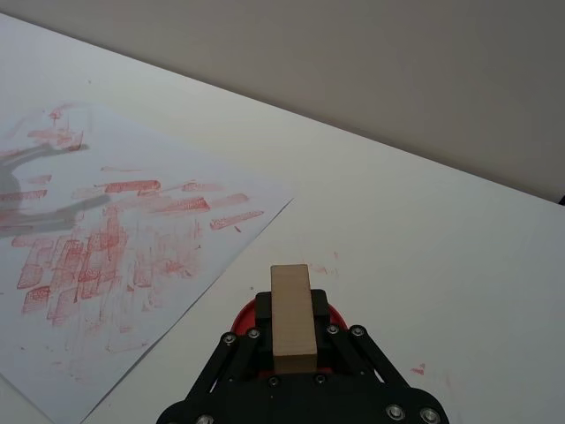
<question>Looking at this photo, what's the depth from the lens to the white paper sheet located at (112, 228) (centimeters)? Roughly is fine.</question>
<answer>24 centimetres</answer>
